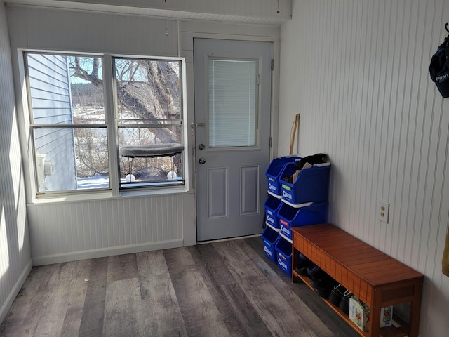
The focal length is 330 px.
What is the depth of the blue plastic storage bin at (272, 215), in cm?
313.1
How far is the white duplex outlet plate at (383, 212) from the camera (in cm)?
220.3
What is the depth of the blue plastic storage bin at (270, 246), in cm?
320.3
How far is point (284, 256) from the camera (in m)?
2.938
